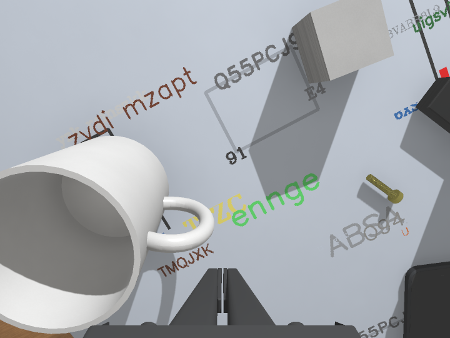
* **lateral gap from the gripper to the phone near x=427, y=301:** right 187 millimeters
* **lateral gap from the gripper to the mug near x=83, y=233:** left 111 millimeters
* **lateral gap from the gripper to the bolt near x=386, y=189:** right 135 millimeters
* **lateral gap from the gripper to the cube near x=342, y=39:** right 75 millimeters
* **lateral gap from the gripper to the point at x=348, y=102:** right 100 millimeters
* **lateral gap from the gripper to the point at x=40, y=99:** left 138 millimeters
